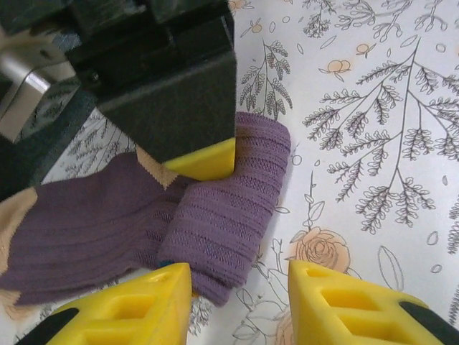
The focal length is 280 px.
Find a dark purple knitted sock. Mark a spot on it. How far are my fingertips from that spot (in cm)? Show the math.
Where the fingertips would meet: pixel (237, 275), depth ≈ 9.4 cm
Dark purple knitted sock: pixel (219, 224), depth ≈ 12.5 cm
Forward = object depth - fingertip depth = 12.5 - 9.4 = 3.1 cm
Right of the fingertips ≈ -0.8 cm
Down from the fingertips ≈ -1.1 cm
Total distance = sqrt(forward^2 + right^2 + down^2) = sqrt(3.1^2 + (-0.8)^2 + (-1.1)^2) = 3.4 cm
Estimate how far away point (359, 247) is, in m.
0.134
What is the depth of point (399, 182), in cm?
14.0
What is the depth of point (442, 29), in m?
0.164
